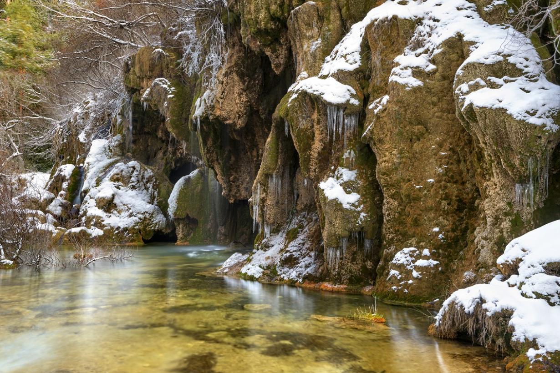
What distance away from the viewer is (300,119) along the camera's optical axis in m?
10.7

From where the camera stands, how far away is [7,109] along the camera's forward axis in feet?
89.1

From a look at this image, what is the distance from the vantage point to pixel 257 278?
37.3 ft

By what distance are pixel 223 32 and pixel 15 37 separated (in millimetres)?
16789

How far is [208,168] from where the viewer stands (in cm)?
1947

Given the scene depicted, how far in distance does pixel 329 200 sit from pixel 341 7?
4.89m

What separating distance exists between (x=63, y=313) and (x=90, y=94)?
23.5m

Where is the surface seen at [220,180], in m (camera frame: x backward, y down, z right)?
(-18.73, -0.26, -2.50)

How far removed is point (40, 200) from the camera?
55.9 feet

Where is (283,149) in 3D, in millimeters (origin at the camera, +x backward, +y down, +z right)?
(-12281, -1025, 107)

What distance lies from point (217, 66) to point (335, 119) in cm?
752

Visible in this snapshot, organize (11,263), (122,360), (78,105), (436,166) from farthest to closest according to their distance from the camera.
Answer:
1. (78,105)
2. (11,263)
3. (436,166)
4. (122,360)

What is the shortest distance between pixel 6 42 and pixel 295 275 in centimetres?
2359

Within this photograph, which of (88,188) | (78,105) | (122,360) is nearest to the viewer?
(122,360)

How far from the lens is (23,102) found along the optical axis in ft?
96.2

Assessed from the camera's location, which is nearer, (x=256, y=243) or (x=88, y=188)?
(x=256, y=243)

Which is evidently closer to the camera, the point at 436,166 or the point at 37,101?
the point at 436,166

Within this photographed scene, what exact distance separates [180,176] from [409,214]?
18138 mm

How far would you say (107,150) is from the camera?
941 inches

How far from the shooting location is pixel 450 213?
8.43 m

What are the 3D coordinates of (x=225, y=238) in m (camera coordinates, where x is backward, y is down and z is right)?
(-20.69, 2.41, -2.55)

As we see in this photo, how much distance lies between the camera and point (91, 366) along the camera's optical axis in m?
5.26

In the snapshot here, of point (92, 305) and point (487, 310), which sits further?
point (92, 305)
